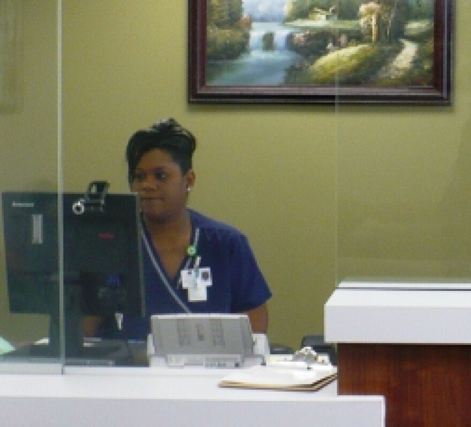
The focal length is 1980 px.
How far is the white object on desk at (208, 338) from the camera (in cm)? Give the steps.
Opposite edges: (146, 342), (268, 342)
Physical size ~ 29.6 cm
Apparent size = 268 - 146 = 122 px
Depth = focal length * physical size / apparent size = 1980 * 29.6 / 122 = 480.4 cm
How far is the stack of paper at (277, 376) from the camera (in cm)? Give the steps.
Opposite edges: (220, 379), (336, 378)
Physical size ~ 21.6 cm
Apparent size = sqrt((336 - 220)**2 + (379 - 378)**2) = 116 px
Depth = focal length * physical size / apparent size = 1980 * 21.6 / 116 = 368.7 cm
